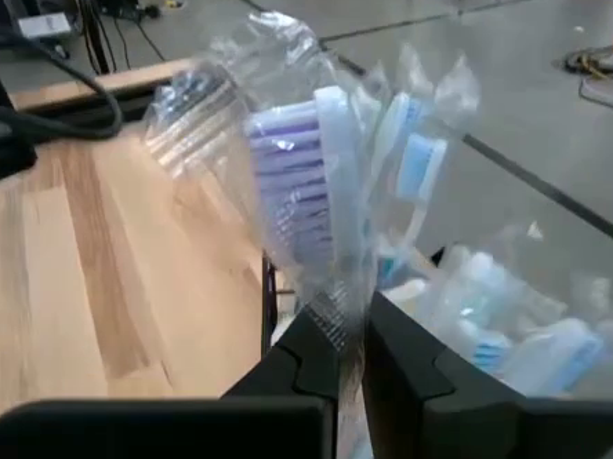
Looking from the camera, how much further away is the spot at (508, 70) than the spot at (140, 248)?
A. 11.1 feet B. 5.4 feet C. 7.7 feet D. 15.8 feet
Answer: C.
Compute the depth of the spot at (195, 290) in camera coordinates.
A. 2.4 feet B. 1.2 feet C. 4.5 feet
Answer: B.
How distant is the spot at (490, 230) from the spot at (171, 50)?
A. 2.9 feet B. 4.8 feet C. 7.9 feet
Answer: C.
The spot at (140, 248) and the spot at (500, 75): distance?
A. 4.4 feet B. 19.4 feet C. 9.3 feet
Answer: C.
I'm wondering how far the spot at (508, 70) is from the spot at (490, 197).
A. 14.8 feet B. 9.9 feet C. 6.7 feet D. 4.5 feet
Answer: D.
